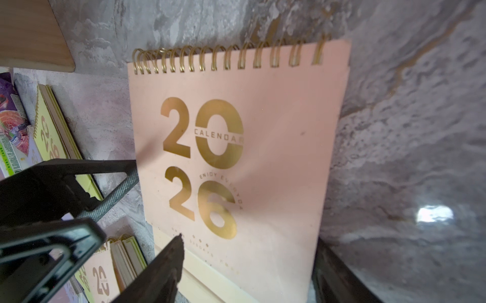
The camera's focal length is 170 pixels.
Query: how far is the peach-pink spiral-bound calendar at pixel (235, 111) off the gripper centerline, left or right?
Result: Left 0.5 centimetres.
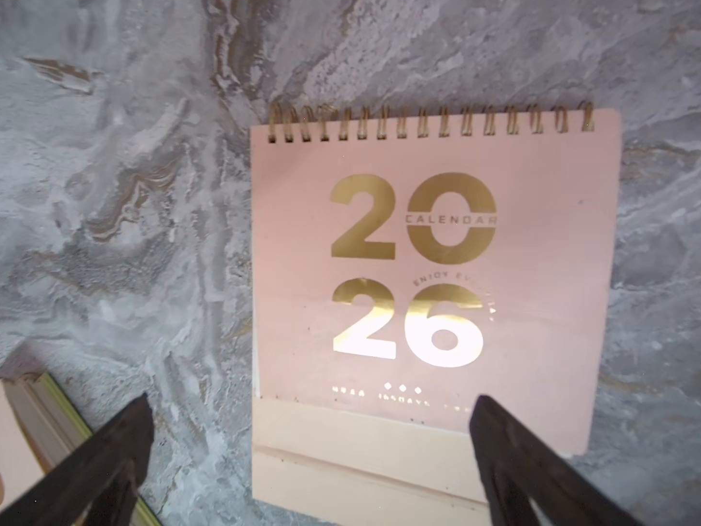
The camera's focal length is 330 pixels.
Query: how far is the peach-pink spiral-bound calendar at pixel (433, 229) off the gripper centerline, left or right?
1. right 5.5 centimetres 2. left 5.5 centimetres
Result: 1
